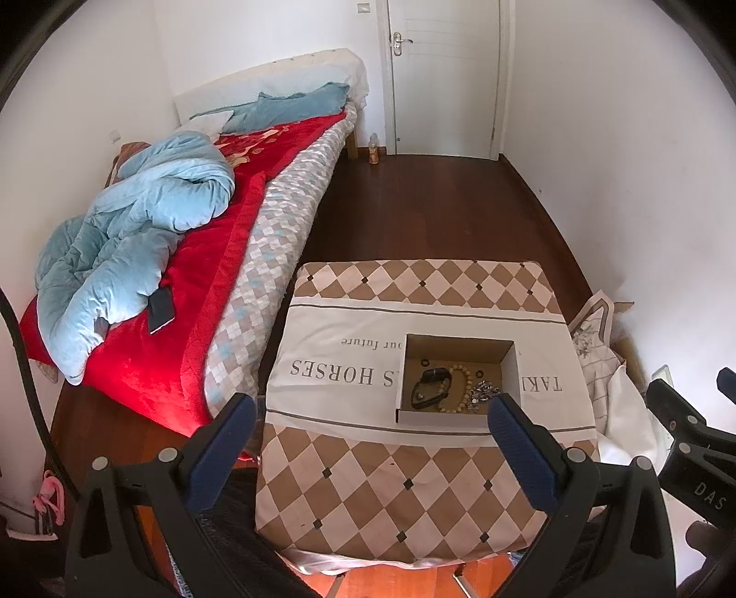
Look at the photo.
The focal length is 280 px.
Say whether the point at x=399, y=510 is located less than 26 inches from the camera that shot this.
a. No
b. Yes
b
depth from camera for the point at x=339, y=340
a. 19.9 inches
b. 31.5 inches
a
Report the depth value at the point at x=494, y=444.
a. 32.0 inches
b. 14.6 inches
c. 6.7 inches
b
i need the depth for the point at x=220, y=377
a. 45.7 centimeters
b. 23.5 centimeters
a
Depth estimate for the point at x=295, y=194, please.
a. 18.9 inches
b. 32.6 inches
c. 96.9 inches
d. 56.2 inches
b
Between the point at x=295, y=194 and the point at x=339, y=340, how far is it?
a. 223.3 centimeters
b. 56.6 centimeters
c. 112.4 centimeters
b
